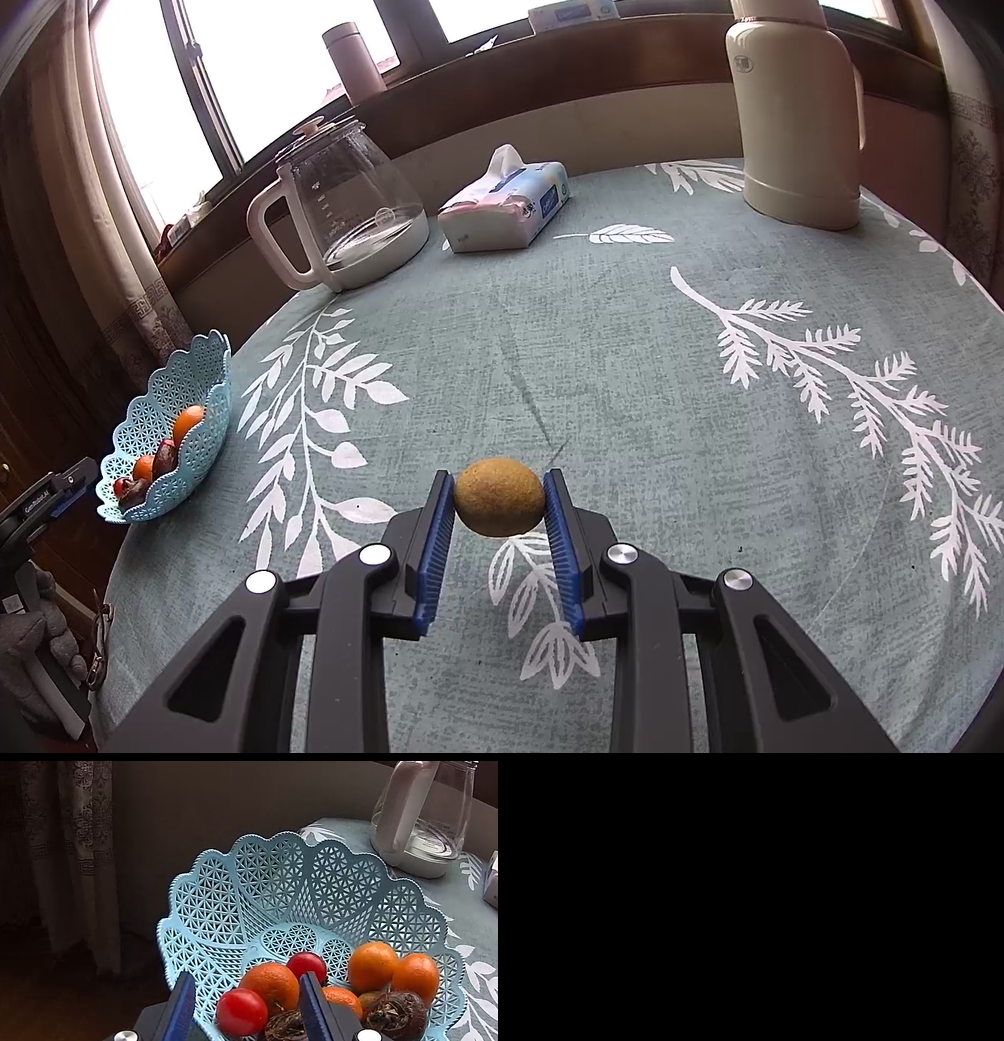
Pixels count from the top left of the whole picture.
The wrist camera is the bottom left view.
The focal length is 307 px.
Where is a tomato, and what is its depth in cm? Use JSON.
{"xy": [242, 1012], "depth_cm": 15.4}
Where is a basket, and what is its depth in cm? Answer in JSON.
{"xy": [288, 881], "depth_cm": 27.5}
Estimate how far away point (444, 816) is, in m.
0.354
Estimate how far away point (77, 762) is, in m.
0.617
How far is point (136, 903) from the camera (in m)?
1.018
